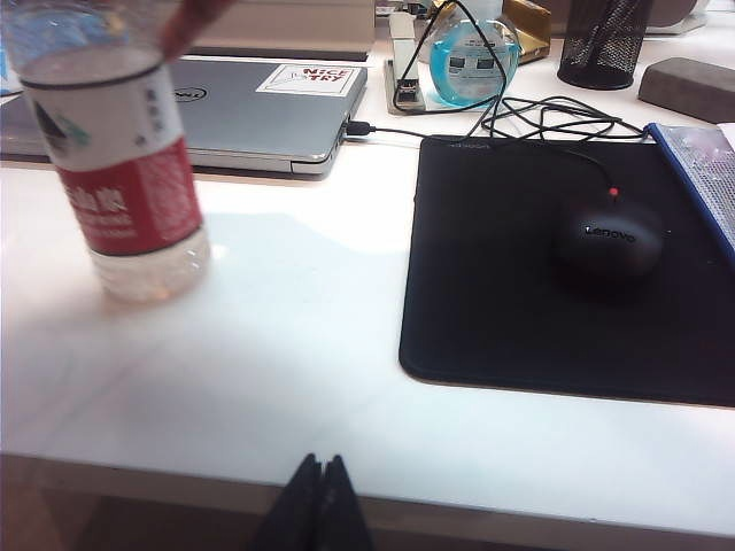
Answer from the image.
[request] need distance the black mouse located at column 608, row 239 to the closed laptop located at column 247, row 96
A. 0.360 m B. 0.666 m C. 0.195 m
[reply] A.
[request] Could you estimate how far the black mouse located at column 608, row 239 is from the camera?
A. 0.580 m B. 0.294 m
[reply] B.
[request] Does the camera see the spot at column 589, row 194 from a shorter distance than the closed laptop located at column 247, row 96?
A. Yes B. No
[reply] A.
